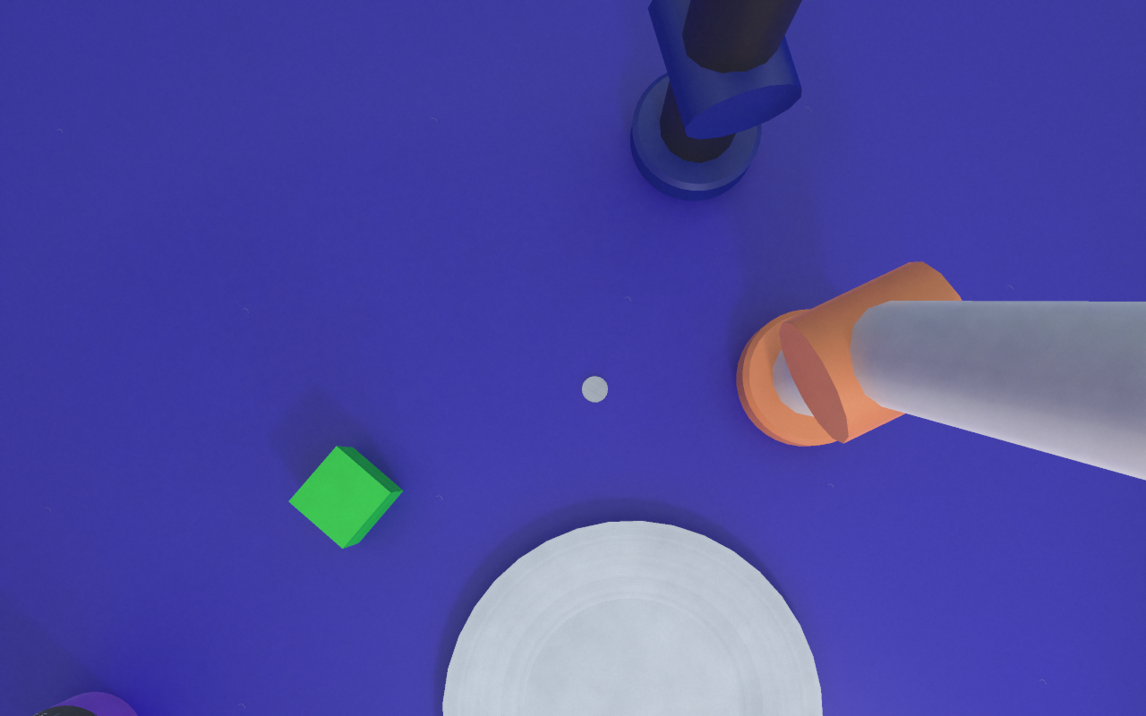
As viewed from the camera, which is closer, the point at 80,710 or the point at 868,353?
the point at 868,353

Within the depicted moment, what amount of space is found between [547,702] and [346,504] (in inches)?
8.03

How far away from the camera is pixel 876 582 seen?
2.293 ft

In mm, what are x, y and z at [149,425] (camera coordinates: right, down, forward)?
(-318, 51, 713)

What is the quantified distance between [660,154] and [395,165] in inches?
8.06

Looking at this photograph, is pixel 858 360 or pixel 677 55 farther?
pixel 677 55

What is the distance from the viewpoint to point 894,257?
726 mm

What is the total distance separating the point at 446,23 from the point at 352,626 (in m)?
0.467

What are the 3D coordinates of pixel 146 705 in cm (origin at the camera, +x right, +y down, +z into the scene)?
(-30.9, 25.2, 69.0)

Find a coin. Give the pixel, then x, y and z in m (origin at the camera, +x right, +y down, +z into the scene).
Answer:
[594,388], at (0.016, 0.023, 0.713)

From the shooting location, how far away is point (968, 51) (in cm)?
74.5

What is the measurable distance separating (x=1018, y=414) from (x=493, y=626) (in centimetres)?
43.7

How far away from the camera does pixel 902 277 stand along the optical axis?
520 mm

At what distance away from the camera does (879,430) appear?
71.1cm

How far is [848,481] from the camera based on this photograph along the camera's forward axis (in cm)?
70.7

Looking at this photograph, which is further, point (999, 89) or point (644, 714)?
point (999, 89)

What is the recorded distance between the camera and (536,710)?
685mm

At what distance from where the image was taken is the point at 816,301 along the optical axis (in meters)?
0.723
